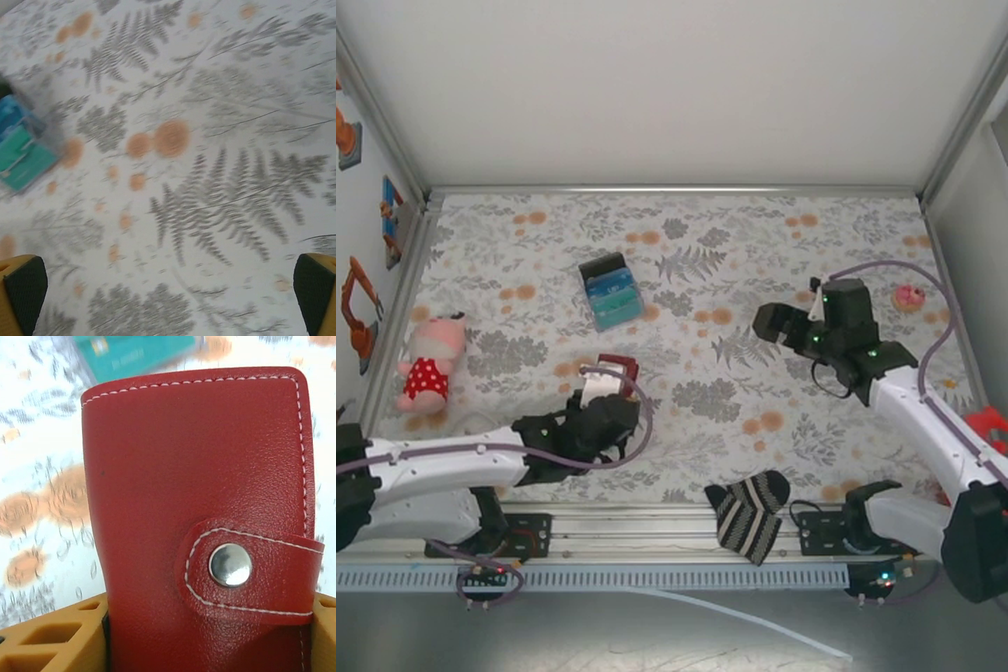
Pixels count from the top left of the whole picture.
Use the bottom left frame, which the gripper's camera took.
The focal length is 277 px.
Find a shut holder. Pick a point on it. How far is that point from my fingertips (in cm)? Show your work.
Where the fingertips would meet: pixel (208, 606), depth ≈ 9.3 cm
Shut holder: pixel (192, 490), depth ≈ 6.6 cm
Forward = object depth − fingertip depth = 6.6 − 9.3 = -2.7 cm
Right of the fingertips ≈ -0.4 cm
Down from the fingertips ≈ -3.8 cm
Total distance = √(forward² + right² + down²) = √((-2.7)² + (-0.4)² + (-3.8)²) = 4.7 cm
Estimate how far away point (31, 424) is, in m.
0.212
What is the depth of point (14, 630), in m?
0.067
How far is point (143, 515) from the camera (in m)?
0.067
